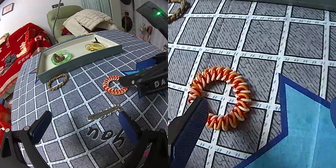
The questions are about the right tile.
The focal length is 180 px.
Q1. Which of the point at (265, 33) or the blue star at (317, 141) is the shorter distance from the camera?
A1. the blue star at (317, 141)

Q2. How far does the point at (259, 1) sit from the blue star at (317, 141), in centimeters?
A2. around 14.9 cm

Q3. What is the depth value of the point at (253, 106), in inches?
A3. around 5.7 in

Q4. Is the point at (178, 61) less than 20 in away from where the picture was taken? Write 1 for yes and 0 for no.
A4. 1

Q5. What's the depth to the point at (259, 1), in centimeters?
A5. around 17.8 cm

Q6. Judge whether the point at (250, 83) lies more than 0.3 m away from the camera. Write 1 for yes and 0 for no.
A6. 0

